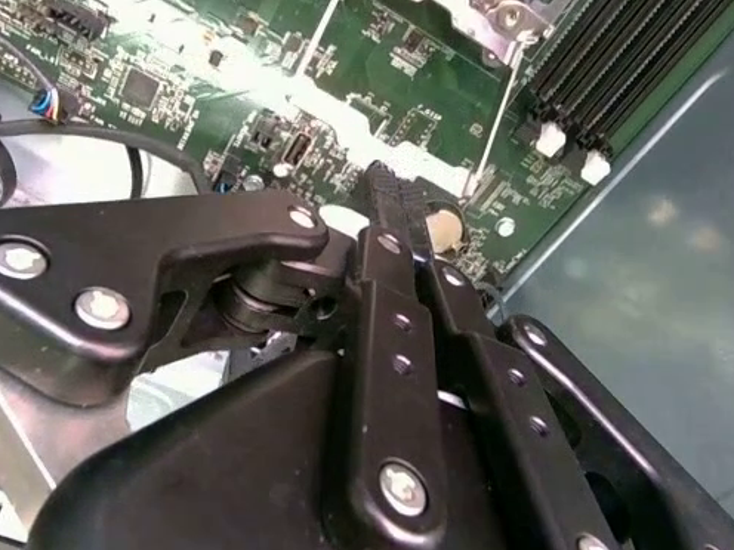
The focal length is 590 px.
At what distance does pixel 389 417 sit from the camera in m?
0.07

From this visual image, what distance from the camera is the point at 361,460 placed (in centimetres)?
6.4

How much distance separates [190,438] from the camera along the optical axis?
2.51 inches

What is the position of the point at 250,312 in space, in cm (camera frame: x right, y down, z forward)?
(-2.2, 0.7, 10.8)

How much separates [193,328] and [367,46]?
0.429ft

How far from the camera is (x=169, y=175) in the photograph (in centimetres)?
23.7

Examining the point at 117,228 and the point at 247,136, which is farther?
the point at 247,136

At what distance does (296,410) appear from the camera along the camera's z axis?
76 millimetres

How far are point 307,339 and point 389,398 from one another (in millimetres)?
44

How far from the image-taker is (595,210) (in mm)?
223

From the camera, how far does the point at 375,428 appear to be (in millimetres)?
70

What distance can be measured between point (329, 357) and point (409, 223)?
62mm

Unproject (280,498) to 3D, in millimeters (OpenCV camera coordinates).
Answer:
(-9, 24, 63)

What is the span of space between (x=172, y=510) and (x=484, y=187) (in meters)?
0.19

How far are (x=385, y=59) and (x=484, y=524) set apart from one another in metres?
0.16

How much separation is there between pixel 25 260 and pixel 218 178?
158 millimetres

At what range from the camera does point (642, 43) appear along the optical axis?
194 mm

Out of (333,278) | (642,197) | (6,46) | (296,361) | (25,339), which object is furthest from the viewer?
(642,197)

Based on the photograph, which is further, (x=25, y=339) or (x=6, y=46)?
(x=6, y=46)

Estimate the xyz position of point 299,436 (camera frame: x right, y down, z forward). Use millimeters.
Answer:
(-8, 20, 72)

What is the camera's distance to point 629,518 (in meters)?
0.10

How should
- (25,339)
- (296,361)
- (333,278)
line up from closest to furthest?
(25,339), (296,361), (333,278)
